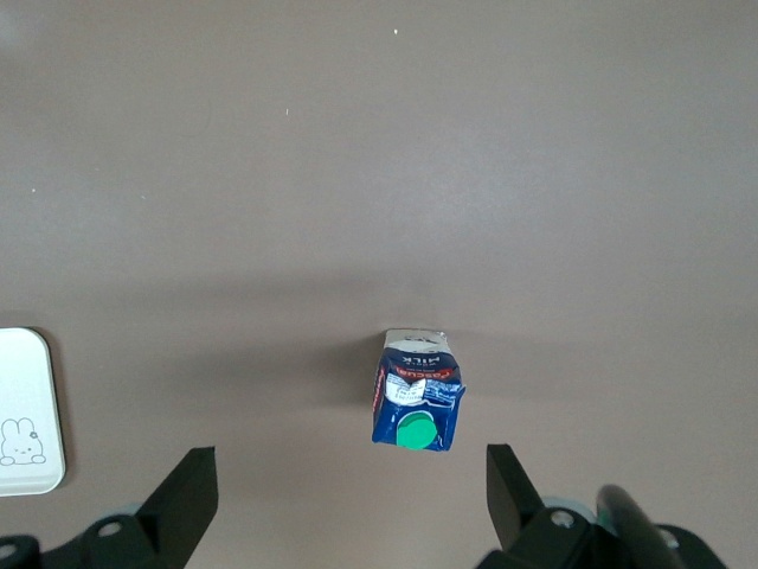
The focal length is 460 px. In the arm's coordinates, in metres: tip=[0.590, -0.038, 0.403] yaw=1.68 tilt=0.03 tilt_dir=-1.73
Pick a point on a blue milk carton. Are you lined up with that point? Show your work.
Blue milk carton: pixel (419, 390)
Where the gripper would land: (381, 299)
Offset right in the picture ≈ 0.036 m
Offset up in the picture ≈ -0.048 m
Picture right, in the arm's axes = (cos(yaw), sin(yaw)) = (cos(1.68), sin(1.68)) = (-0.109, 0.994)
Picture up, in the arm's axes = (-sin(yaw), cos(yaw)) = (-0.994, -0.109)
Move = offset right × picture right + offset up × picture up = 0.036 × (-0.109, 0.994) + (-0.048) × (-0.994, -0.109) = (0.044, 0.041) m
New position = tip + move = (0.590, -0.038) + (0.044, 0.041) = (0.634, 0.003) m
Length of the move = √(0.044² + 0.041²) = 0.060 m
Lined up (within 0.02 m)? 0.060 ≥ 0.02, so no
